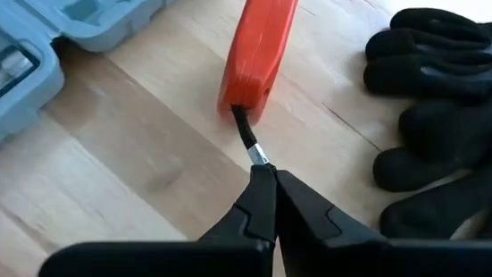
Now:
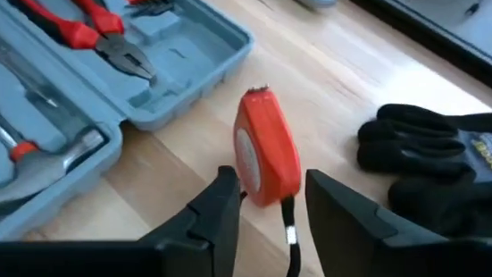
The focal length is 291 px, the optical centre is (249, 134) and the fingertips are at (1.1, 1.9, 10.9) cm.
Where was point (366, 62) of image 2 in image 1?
out of view
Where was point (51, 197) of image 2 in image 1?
out of view
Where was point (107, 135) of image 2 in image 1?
[36, 57]
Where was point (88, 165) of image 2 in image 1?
[14, 97]
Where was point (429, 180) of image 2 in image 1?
[450, 103]
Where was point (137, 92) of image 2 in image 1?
out of view
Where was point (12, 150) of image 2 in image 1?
out of view
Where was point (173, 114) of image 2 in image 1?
[128, 29]
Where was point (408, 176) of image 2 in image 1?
[426, 99]
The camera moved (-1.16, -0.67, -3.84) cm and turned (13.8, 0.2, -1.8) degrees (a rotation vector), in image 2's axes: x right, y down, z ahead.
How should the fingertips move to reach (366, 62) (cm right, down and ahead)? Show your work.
Same point in image 1: out of view, so can't triangulate
Estimated depth ≈ 28.9 cm
Right of the camera = (x - centre x) × depth / focal length = (366 - 249) × 28.9 / 291 = 11.6 cm
Down from the camera = (y - centre y) × depth / focal length = (62 - 134) × 28.9 / 291 = -7.2 cm
From the fingertips = (right, down, depth) - fingertips = (11.6, -7.2, 28.9) - (1.1, 1.9, 10.9) = (10.5, -9.1, 18.0) cm
Between the fingers? no
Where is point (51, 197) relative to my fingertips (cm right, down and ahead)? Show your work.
Same point in image 1: out of view, so can't triangulate
Estimated depth ≈ 15.3 cm
Right of the camera ≈ -10.6 cm
Down from the camera ≈ 3.4 cm
From the fingertips = (right, down, depth) - fingertips = (-10.6, 3.4, 15.3) - (1.1, 1.9, 10.9) = (-11.7, 1.5, 4.4) cm
Between the fingers? no
